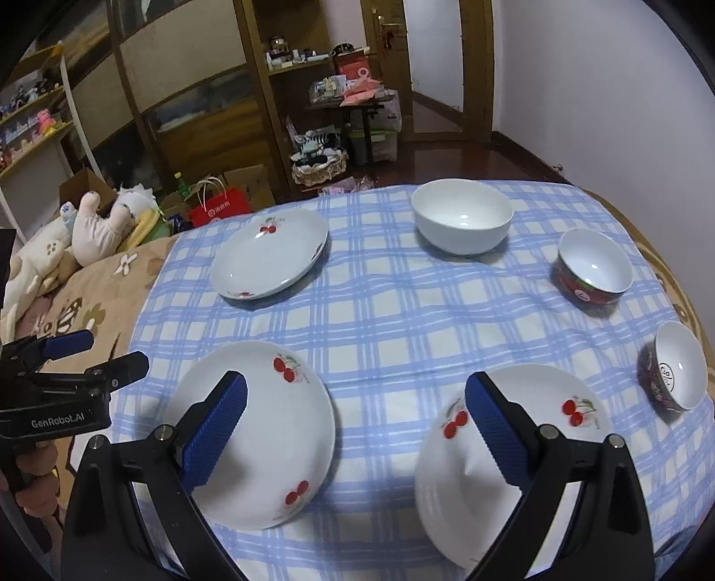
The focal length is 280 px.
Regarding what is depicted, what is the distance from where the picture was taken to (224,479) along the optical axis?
19.9 centimetres

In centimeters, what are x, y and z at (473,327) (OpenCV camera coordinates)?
(11.8, 3.1, 26.0)

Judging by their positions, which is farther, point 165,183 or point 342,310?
point 165,183

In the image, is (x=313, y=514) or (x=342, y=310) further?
(x=342, y=310)

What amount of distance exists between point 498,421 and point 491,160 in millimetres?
2001

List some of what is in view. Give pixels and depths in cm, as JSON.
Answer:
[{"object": "checked tablecloth", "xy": [402, 313], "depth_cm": 28.8}]

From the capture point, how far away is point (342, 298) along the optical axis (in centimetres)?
31.7

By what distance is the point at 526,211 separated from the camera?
1.221 ft

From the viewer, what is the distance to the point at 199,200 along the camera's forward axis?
912 millimetres

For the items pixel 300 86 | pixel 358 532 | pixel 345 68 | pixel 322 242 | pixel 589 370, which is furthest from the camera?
pixel 345 68

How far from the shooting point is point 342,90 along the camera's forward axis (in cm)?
98.0

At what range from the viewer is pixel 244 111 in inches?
41.41

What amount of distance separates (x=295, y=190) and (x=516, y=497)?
4.572 feet

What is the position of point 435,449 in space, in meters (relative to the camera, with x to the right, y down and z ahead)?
(0.062, 0.121, 0.189)

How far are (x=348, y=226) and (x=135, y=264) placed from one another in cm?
47.9

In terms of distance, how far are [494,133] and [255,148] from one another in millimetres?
1774

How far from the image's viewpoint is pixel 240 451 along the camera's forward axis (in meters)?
0.218

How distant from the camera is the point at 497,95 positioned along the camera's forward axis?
1.484 metres
